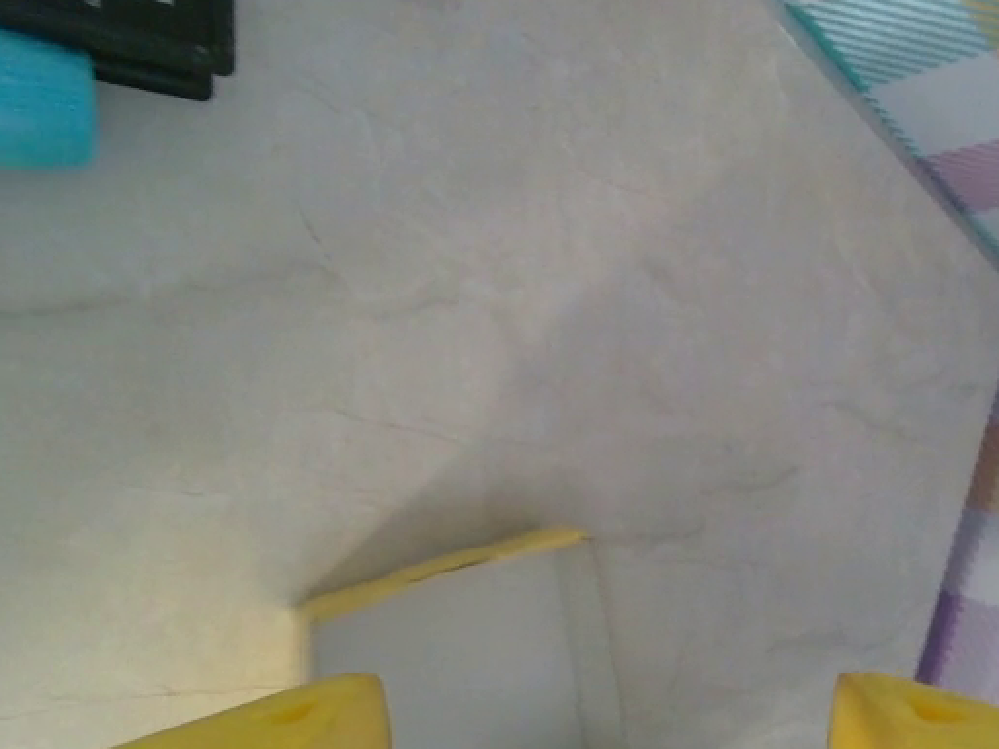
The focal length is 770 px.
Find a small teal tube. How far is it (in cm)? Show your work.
Pixel: (39, 80)
Opposite edges: (42, 41), (42, 166)
Span in the image = 166 − 41 = 125 px
Actual span ≈ 3.6 cm
Distance from the camera = focal length × actual span / span in the image = 770 × 3.6 / 125 = 22.2 cm
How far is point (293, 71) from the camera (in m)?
0.30
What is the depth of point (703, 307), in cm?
45.9
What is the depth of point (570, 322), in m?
0.40
